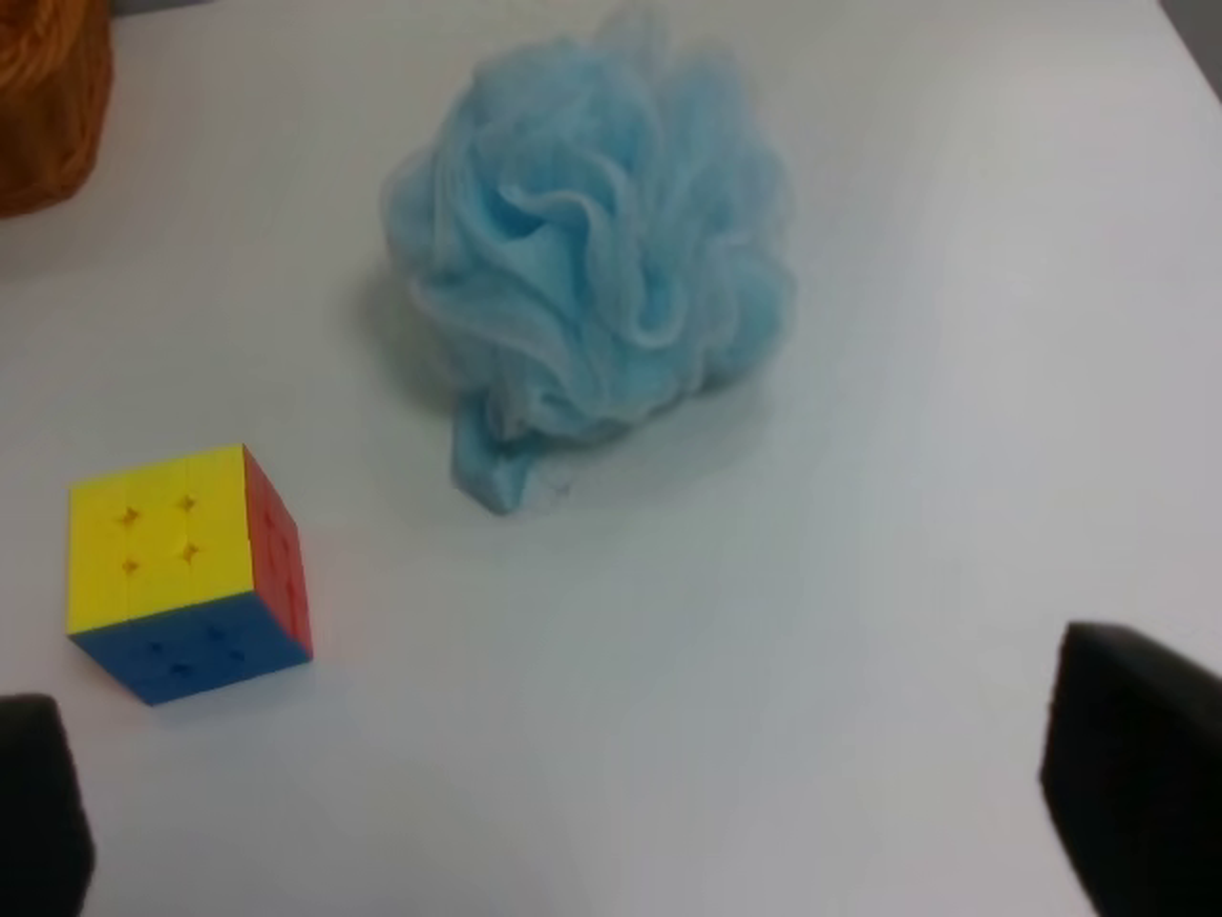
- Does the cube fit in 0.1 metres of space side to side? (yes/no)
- Yes
